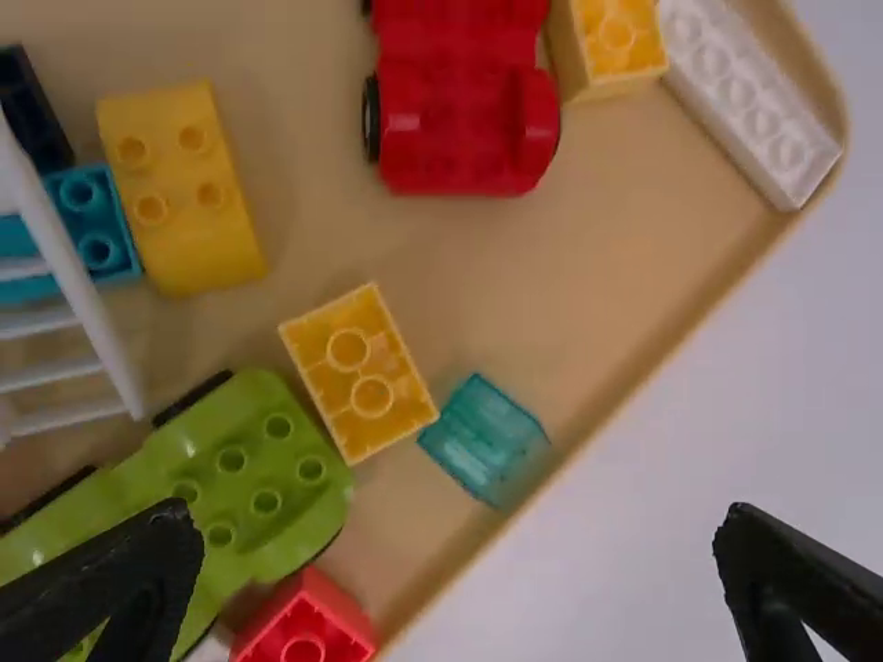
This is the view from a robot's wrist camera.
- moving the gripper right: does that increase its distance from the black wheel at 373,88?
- yes
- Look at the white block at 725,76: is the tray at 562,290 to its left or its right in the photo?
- left
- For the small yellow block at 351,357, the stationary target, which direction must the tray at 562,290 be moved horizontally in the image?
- left
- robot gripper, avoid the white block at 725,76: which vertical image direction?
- down
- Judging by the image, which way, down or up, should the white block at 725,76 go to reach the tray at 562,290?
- down
